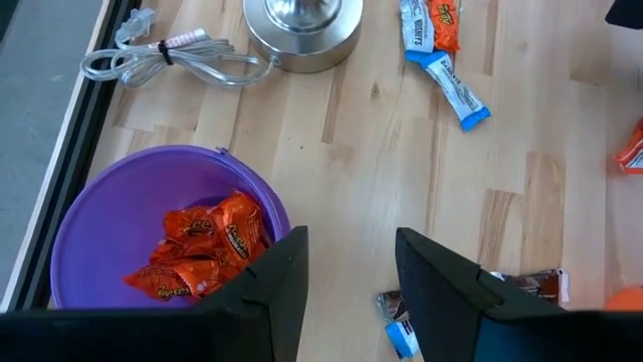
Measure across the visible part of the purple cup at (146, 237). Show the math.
Real size: about 14.4 cm
Opposite edges: (55, 304), (245, 165)
Size in the image = sqrt((245 - 55)^2 + (304 - 165)^2) = 235 px
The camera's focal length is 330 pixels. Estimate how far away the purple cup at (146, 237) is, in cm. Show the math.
Depth = focal length * real size / size in the image = 330 * 14.4 / 235 = 20.2 cm
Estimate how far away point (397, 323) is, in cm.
30.4
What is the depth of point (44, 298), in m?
0.30
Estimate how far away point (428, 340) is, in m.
0.08
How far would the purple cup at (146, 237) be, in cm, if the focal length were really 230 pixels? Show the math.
Depth = focal length * real size / size in the image = 230 * 14.4 / 235 = 14.1 cm
